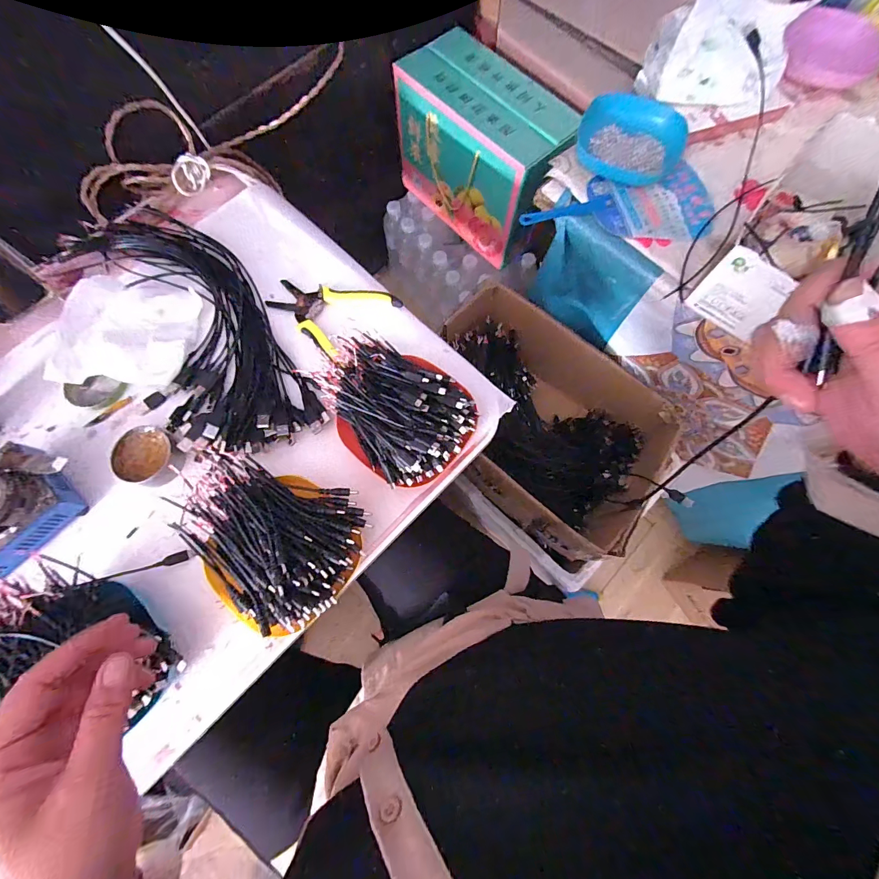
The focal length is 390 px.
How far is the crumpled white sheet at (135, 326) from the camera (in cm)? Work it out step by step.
Edges: (54, 332), (207, 332)
Physical size: about 18.6 cm
Size in the image = 207 - 54 = 153 px
Distance from the camera = focal length * physical size / size in the image = 390 * 18.6 / 153 = 47.4 cm
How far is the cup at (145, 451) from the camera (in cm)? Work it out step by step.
Edges: (110, 453), (172, 453)
Physical size: about 6.9 cm
Size in the image = 172 - 110 = 62 px
Distance from the camera = focal length * physical size / size in the image = 390 * 6.9 / 62 = 43.4 cm
